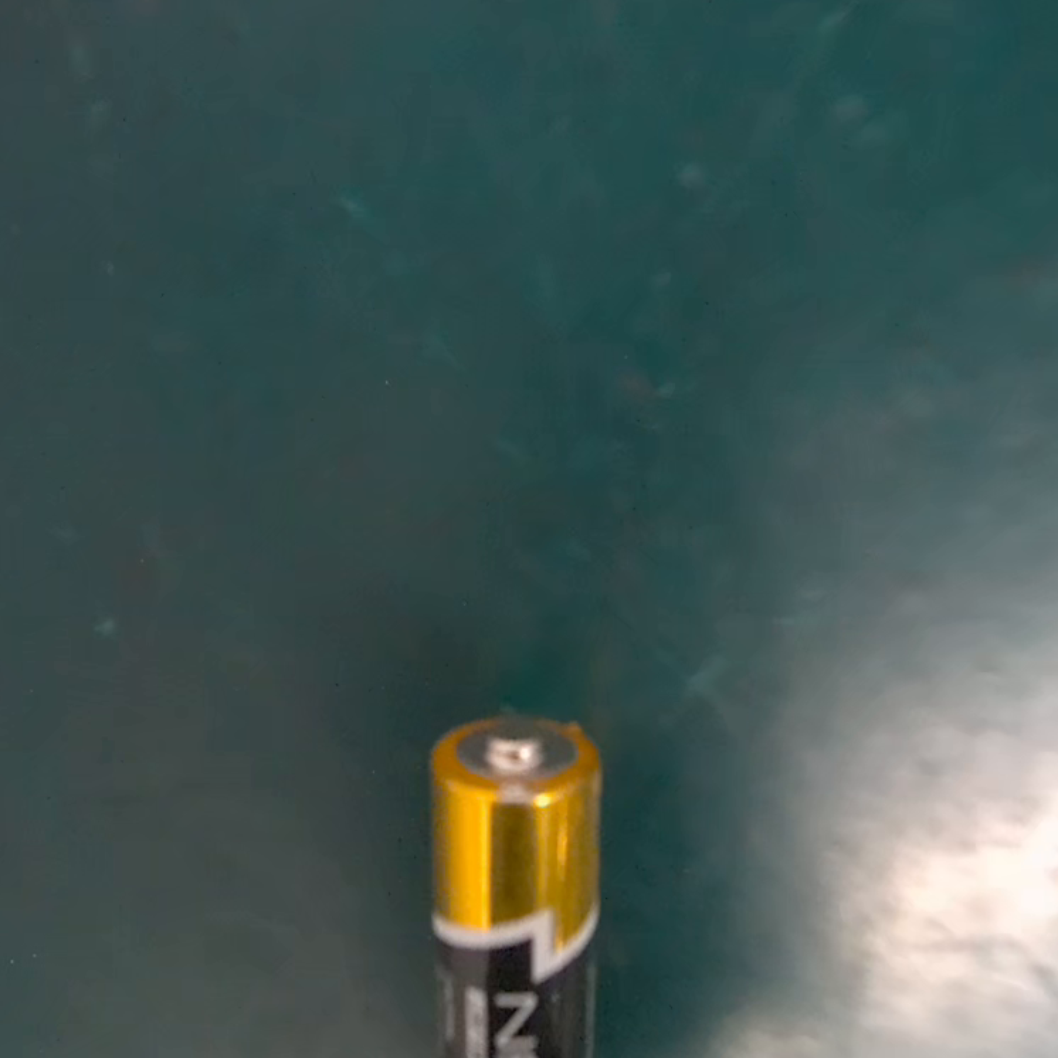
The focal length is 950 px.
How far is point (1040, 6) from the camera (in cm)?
7.5
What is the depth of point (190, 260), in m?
0.09
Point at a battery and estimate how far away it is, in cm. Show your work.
Location: (508, 770)
Edges: (441, 1003), (593, 1003)
Apparent span = 593 - 441 = 152 px
Actual span ≈ 1.3 cm
Depth = focal length · actual span / apparent span = 950 · 1.3 / 152 = 8.1 cm
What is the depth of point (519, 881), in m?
0.08
